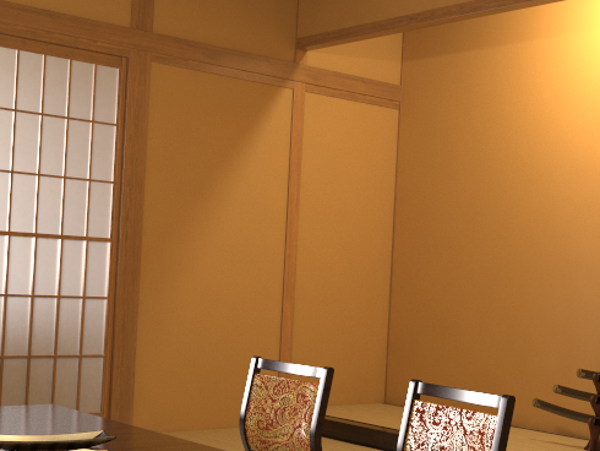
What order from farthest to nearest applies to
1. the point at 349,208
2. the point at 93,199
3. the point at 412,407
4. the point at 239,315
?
the point at 93,199 > the point at 349,208 > the point at 239,315 > the point at 412,407

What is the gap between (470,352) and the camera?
6.19 m

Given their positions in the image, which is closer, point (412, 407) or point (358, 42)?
point (412, 407)

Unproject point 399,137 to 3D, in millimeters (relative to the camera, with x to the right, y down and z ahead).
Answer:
(628, -549, 6812)

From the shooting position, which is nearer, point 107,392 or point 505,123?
point 107,392

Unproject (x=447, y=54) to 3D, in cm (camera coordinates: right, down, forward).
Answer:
(89, -103, 652)

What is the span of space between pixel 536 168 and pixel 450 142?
0.71 metres

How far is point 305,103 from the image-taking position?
6391mm

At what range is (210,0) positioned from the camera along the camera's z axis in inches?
236

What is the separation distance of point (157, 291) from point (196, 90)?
1099 mm

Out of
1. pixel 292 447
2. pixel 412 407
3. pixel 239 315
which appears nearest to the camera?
pixel 412 407

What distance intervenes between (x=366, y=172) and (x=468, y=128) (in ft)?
2.33

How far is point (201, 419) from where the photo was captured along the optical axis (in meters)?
5.95

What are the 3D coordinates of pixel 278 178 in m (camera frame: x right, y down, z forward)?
(-0.12, -0.27, 6.27)

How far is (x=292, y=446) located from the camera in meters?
4.02

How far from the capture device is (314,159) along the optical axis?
6426mm

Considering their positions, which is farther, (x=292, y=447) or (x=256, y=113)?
(x=256, y=113)

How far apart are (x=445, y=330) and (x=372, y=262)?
25.7 inches

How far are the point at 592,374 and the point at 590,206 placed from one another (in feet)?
3.10

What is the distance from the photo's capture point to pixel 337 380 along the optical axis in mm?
6528

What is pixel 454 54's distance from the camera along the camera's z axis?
21.2ft

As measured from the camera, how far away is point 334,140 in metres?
6.52

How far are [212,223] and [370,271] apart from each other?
117cm
